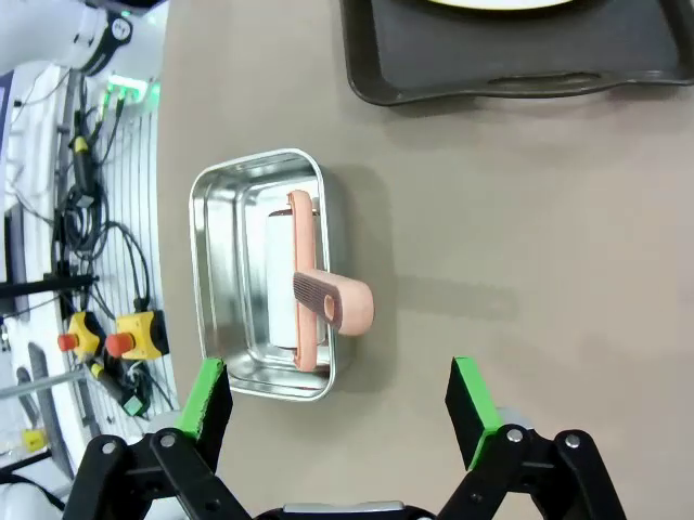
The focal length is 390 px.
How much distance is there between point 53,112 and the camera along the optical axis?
0.71m

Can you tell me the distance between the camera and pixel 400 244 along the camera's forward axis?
298mm

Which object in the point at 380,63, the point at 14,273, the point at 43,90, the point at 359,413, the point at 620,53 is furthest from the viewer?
the point at 14,273

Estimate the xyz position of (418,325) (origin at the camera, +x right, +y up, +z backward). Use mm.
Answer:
(53, -45, -296)

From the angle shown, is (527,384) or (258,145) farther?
(258,145)

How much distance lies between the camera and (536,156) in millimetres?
251

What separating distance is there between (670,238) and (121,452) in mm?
323

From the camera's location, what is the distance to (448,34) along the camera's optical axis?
0.27 m

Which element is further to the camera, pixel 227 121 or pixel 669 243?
pixel 227 121

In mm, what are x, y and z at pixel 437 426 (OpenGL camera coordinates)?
(71, -128, -294)

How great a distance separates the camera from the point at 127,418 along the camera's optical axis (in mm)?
693

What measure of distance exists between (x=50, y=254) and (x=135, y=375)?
384mm

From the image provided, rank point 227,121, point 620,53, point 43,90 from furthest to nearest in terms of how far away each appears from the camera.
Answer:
1. point 43,90
2. point 227,121
3. point 620,53

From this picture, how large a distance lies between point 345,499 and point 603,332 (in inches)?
10.85

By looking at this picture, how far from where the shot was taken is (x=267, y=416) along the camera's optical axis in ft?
1.19

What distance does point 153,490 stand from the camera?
0.09 meters

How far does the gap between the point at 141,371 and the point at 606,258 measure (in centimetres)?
72.3

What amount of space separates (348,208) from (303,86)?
121 millimetres

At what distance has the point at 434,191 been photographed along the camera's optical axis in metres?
0.28

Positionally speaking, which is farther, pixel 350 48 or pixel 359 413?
pixel 359 413

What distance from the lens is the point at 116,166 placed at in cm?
65.6

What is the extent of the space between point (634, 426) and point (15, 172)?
4.424 feet

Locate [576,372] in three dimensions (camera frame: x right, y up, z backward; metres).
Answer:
(0.166, -0.077, -0.248)
